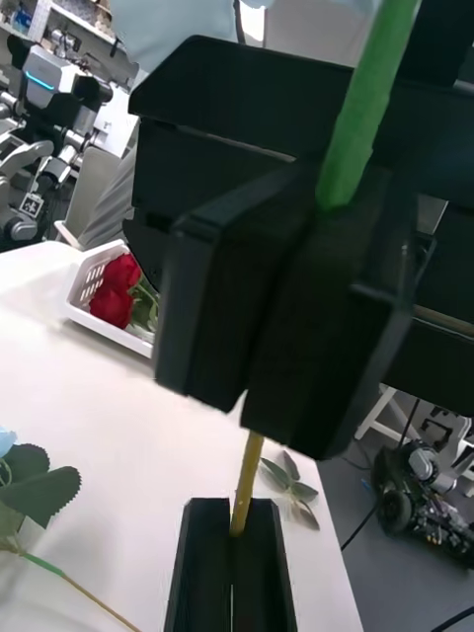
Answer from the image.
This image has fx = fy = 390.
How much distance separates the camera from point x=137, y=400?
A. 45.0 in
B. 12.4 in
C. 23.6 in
C. 23.6 in
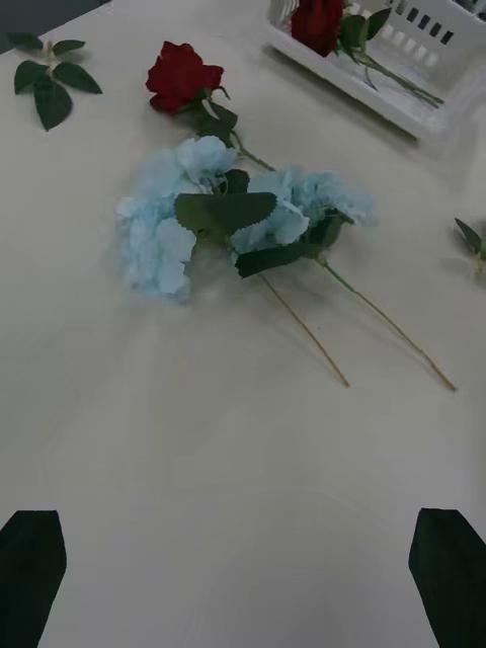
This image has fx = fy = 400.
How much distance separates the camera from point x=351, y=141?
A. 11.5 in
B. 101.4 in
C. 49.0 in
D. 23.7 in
D. 23.7 in
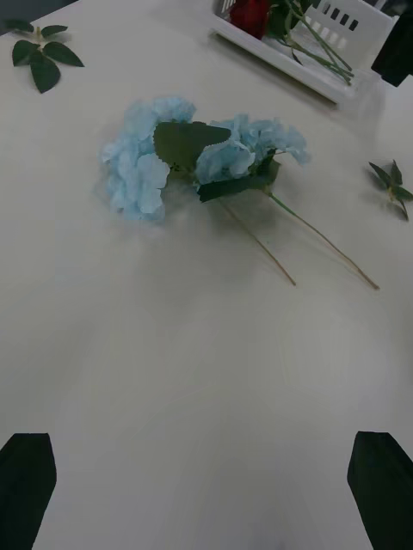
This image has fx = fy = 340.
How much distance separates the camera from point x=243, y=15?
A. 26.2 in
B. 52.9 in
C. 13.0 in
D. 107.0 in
A. 26.2 in
